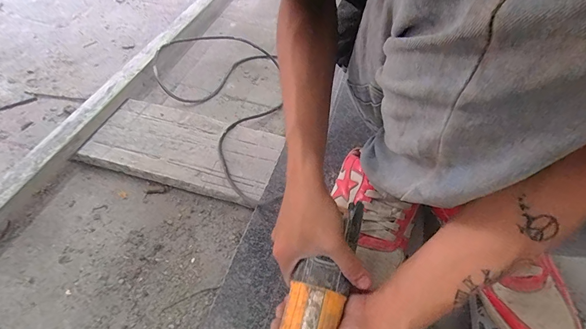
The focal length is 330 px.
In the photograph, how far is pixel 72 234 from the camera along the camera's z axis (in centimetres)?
48.4

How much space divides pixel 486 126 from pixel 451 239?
6.06 inches

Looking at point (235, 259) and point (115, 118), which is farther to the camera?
point (115, 118)

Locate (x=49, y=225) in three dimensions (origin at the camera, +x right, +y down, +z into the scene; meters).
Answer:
(-0.367, 0.092, 0.490)

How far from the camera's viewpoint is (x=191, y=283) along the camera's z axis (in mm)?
449

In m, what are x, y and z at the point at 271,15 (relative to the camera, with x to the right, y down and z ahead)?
(-0.060, -0.426, 0.932)

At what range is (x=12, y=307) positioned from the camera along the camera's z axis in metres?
0.419

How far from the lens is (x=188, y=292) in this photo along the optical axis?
0.442m

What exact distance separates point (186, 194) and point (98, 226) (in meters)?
0.135

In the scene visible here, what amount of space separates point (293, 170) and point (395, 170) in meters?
0.103

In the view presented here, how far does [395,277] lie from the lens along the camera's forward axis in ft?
1.021

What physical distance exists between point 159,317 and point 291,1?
1.366 feet

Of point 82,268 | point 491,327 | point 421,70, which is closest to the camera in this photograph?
point 421,70

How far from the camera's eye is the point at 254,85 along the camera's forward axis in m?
0.729

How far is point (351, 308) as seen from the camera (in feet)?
1.035

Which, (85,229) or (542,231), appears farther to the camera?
(85,229)

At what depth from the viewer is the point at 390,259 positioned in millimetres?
388

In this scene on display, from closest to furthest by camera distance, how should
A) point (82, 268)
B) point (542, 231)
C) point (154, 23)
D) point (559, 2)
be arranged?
point (559, 2) → point (542, 231) → point (82, 268) → point (154, 23)

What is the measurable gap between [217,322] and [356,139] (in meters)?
0.364

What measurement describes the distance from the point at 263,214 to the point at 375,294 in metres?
0.204

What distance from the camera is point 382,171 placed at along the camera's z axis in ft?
1.140

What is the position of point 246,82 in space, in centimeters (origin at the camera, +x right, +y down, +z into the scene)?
(-10.4, -18.5, 73.1)

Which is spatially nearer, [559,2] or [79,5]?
[559,2]
